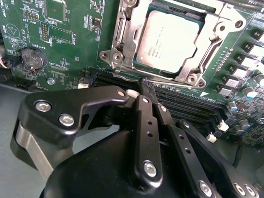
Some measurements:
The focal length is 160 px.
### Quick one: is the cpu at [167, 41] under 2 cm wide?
No.

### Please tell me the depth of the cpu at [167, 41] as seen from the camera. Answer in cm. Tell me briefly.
The cpu at [167, 41] lies at roughly 12.7 cm from the camera.

